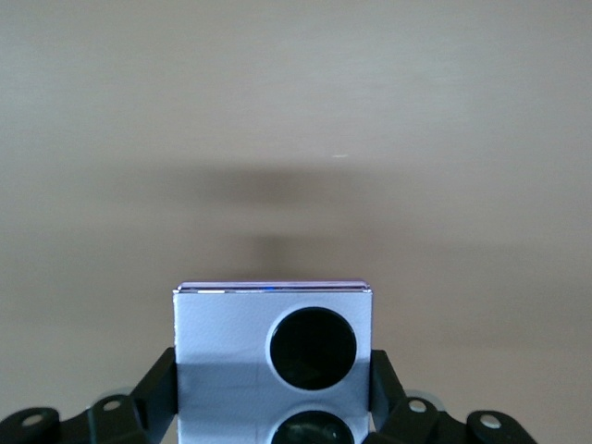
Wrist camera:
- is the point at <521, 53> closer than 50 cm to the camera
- yes
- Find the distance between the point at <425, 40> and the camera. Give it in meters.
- ~0.251 m
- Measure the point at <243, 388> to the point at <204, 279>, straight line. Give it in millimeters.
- ~185 mm
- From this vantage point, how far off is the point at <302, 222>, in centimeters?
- ~28.8 cm
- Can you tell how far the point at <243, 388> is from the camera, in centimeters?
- ~13.1 cm
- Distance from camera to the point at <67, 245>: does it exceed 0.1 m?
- yes
